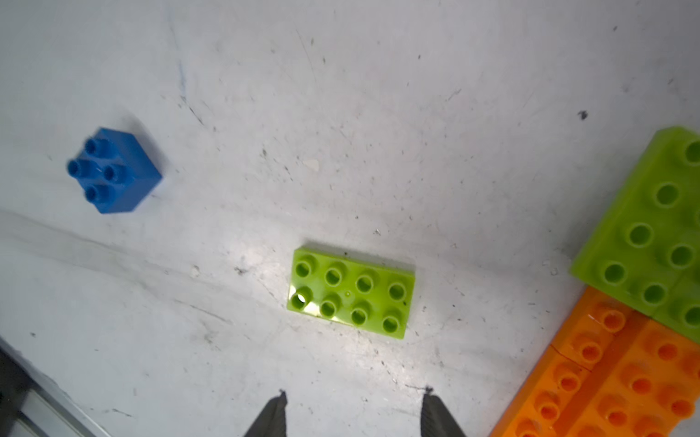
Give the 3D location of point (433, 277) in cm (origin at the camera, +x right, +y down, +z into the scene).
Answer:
(4.3, 2.9, 15.6)

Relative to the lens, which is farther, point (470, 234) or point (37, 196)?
point (37, 196)

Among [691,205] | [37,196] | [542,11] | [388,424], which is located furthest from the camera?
[37,196]

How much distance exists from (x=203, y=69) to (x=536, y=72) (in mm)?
166

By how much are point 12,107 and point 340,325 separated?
235 millimetres

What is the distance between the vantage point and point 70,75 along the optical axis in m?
0.19

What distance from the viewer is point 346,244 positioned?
0.536 feet

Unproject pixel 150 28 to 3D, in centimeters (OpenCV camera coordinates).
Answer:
(-10.8, -9.5, 17.6)

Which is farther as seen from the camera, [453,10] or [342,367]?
[342,367]

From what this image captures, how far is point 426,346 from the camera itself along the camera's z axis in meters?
0.16

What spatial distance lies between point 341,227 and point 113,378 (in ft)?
0.59

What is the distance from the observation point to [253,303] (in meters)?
0.18

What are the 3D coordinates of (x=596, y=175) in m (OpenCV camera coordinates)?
(0.112, -0.018, 0.139)

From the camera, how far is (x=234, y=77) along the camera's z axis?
6.64 inches

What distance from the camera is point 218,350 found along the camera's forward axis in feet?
0.60

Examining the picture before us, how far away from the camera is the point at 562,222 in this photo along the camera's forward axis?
0.14 meters

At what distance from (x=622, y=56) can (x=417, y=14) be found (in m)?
0.09

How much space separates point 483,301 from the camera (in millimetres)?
152

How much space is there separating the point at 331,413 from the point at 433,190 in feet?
0.42

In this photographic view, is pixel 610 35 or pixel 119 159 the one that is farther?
pixel 119 159

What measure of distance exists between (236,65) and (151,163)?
71 millimetres

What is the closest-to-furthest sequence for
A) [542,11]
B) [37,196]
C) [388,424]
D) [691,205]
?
1. [691,205]
2. [542,11]
3. [388,424]
4. [37,196]

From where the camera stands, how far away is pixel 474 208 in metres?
0.15
